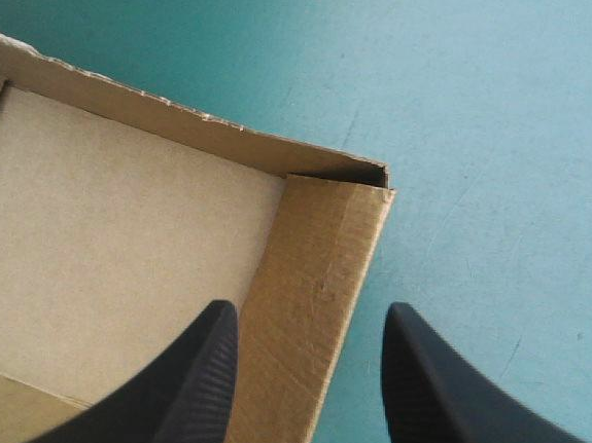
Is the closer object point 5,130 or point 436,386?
point 436,386

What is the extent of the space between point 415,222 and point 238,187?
11.4 cm

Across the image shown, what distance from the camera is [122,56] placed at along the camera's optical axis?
13.10 inches

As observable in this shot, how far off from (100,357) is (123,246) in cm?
6.9

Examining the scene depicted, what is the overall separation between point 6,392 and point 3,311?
1.93 inches

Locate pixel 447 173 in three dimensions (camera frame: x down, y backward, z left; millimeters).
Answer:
(-31, -319, -95)

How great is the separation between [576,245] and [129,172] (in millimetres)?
281

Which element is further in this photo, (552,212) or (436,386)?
(552,212)

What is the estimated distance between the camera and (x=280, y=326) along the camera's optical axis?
251 mm

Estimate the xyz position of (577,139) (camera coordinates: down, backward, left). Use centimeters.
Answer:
(-5.1, -31.6, -17.5)

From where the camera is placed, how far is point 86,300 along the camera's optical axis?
0.32m

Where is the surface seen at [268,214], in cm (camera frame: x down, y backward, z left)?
(-0.5, -31.9, 1.7)

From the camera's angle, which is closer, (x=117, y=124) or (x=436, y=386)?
(x=436, y=386)

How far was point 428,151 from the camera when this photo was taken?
1.051ft

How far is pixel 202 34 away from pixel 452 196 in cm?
19.3

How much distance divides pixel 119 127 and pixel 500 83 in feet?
0.80

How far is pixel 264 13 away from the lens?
331 millimetres

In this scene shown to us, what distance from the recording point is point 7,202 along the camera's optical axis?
32.4cm

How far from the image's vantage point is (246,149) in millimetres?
262

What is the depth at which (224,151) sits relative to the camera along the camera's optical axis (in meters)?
0.29

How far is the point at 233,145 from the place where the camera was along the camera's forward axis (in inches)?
10.45
